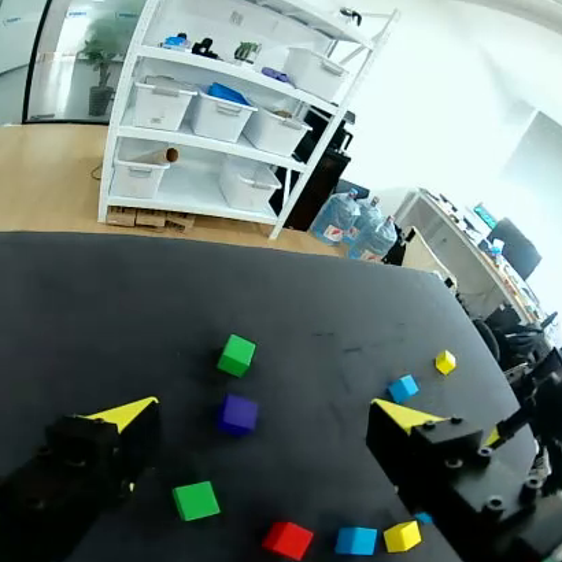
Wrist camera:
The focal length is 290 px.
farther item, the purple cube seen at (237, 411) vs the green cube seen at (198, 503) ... The purple cube.
